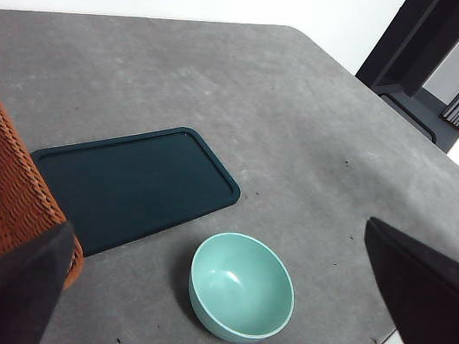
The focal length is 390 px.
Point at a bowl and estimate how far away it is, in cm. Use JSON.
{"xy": [241, 287], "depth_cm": 47.2}
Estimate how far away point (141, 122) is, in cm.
64.2
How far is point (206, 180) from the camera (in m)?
0.596
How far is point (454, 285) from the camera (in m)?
0.082
